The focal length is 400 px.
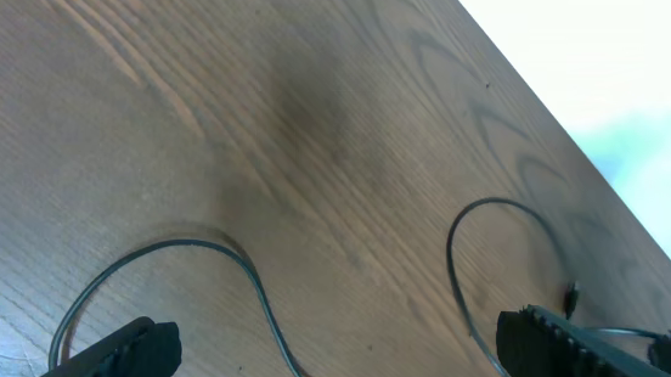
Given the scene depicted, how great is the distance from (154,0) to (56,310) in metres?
0.245

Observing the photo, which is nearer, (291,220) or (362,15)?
(291,220)

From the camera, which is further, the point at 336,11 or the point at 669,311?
the point at 669,311

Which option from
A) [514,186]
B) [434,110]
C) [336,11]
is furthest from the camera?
[514,186]

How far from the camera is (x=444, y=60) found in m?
0.462

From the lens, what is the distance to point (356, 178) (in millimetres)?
382

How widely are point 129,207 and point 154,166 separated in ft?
0.118

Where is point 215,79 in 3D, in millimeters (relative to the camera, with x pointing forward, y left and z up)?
(334, 101, 92)

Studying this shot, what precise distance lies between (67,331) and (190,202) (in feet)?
0.385

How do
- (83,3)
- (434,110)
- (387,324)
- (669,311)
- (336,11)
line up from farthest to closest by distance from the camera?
(669,311) → (434,110) → (336,11) → (387,324) → (83,3)

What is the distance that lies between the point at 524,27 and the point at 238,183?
39.5 centimetres

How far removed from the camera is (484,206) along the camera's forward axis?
1.496 feet

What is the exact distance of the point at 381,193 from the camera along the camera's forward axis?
392 mm

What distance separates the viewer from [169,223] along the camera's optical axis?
0.981 feet

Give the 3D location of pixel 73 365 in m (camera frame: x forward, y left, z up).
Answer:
(0.067, 0.045, -0.031)

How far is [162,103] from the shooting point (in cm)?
31.0

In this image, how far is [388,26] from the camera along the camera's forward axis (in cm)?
43.1

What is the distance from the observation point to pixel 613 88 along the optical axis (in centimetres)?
47.8

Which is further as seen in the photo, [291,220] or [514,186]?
[514,186]

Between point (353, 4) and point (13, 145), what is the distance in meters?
0.322

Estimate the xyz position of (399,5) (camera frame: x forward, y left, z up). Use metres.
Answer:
(0.443, -0.071, 0.205)

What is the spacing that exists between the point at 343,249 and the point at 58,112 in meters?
0.246

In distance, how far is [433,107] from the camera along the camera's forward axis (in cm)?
44.2
